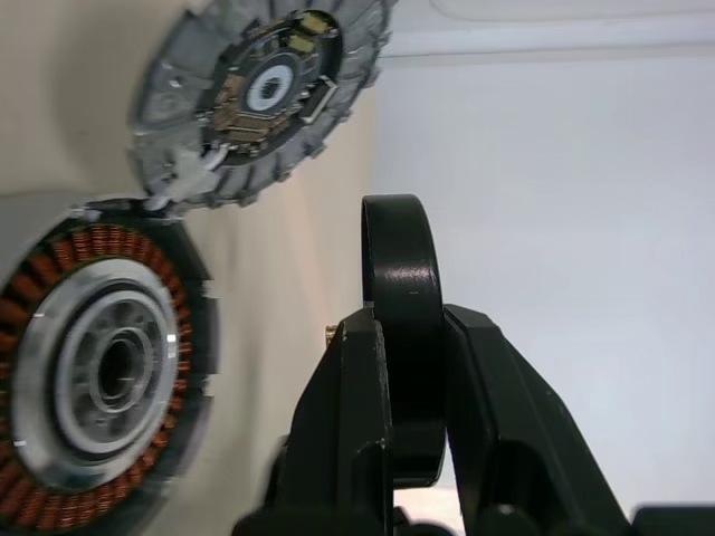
Out of the surface at x=174, y=468 and the motor housing at x=95, y=374, which is closer in?
Answer:
the motor housing at x=95, y=374
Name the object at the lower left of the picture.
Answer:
Motor stator with copper windings
What's the camera's distance to the lid at x=263, y=94?
Answer:
about 12.9 centimeters
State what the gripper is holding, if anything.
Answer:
The gripper is holding a black ring-shaped part.
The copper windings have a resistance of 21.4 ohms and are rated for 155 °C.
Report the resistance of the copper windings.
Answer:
The copper windings have a resistance of 21.4 ohms.
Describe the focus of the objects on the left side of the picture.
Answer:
Slightly blurry
What is the distance between the camera and the surface at x=236, y=256?
Answer:
about 24.2 centimeters
